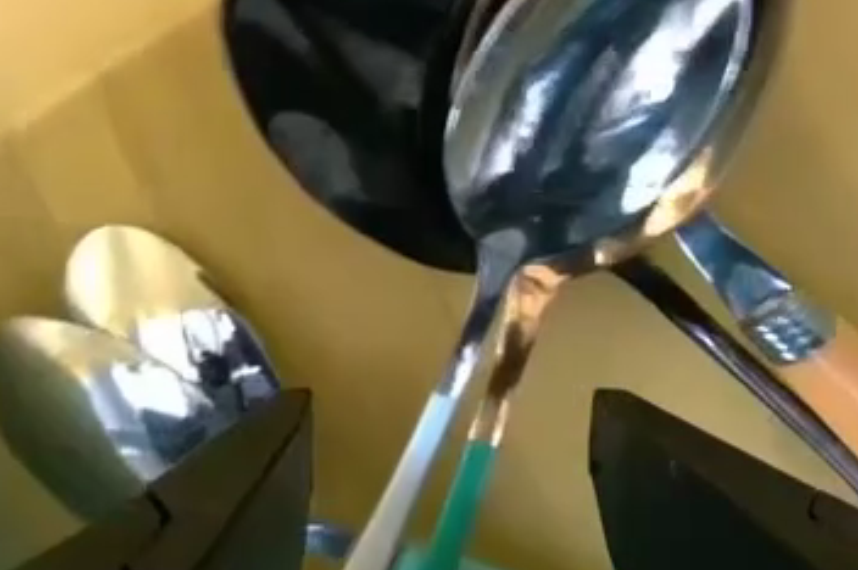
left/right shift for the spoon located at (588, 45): right by 1.4 cm
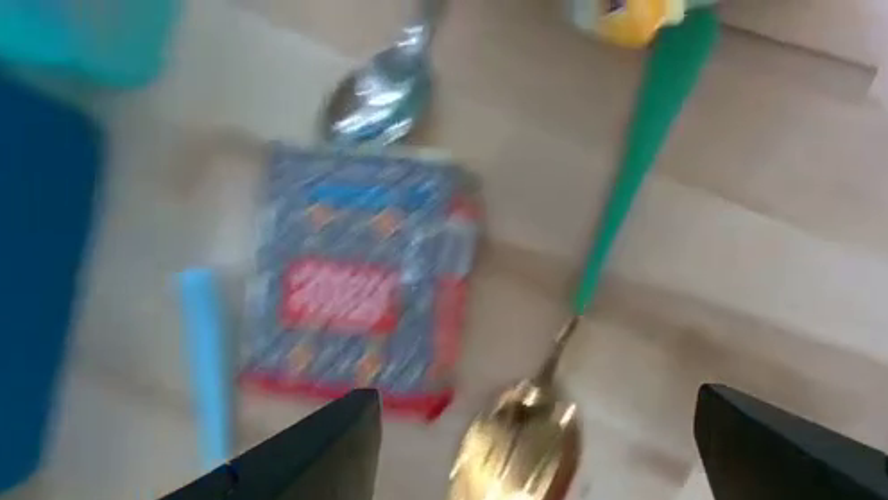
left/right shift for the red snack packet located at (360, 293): left by 5.2 cm
